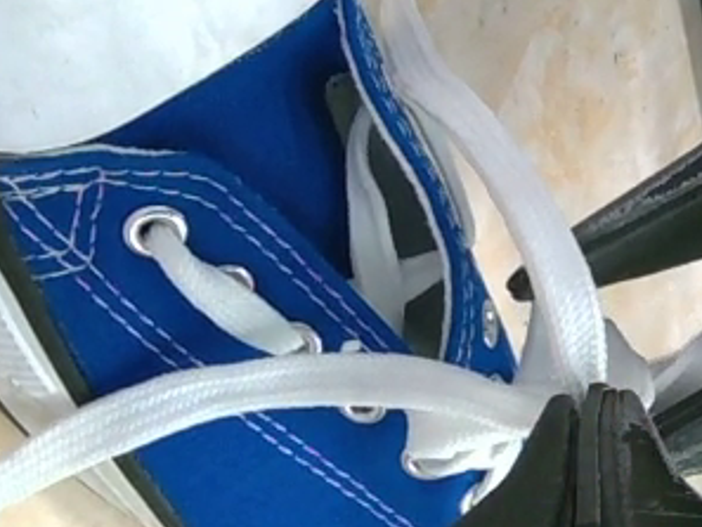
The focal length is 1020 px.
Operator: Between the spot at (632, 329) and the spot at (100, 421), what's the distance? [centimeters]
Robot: 23.5 cm.
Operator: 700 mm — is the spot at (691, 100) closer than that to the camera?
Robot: Yes.
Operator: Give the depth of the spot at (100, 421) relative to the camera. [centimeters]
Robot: 18.0 cm.
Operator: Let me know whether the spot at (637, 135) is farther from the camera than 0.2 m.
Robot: Yes.
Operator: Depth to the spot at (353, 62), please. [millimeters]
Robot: 183 mm.
